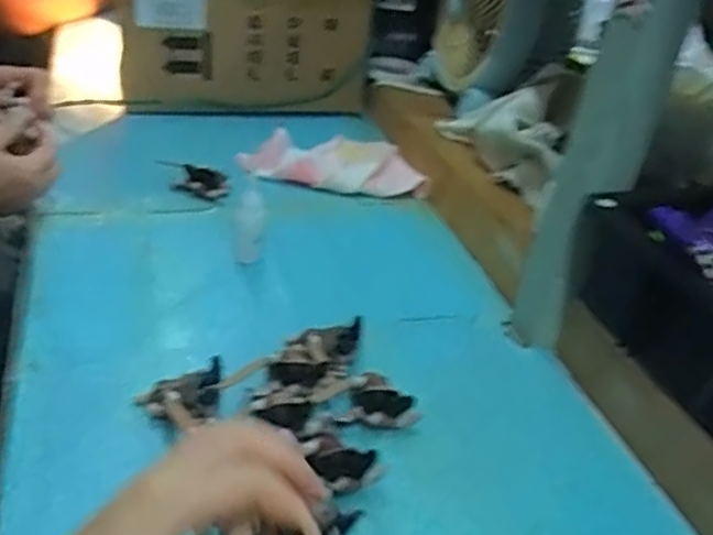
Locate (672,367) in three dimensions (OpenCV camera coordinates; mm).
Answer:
(208, 66, 468)

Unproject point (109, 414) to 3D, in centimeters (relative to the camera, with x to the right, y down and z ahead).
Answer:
(-16.5, 9.8, 47.4)

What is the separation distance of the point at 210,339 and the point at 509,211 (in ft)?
1.092

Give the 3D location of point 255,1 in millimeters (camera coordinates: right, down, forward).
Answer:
(-125, -329, 879)

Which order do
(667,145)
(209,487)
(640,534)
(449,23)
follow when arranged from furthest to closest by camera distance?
(449,23)
(667,145)
(640,534)
(209,487)

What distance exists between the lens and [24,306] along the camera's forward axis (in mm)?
558

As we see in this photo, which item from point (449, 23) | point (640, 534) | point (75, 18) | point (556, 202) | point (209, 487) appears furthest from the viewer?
point (75, 18)

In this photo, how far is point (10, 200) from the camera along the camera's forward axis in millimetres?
628

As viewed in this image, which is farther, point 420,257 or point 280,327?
point 420,257

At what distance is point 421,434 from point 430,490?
4.7 cm

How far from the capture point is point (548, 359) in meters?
0.593

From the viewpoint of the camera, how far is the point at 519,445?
19.87 inches

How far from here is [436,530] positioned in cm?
43.8

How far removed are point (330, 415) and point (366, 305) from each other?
15.6cm

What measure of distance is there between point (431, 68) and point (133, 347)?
61.5 cm

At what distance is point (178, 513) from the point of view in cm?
29.7

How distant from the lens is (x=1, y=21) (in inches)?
45.47

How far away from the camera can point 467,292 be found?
653mm

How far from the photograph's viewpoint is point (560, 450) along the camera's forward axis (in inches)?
19.94

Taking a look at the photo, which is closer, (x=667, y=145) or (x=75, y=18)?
(x=667, y=145)

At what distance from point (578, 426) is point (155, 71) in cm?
65.6

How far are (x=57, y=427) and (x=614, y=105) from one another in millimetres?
433

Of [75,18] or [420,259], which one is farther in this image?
[75,18]
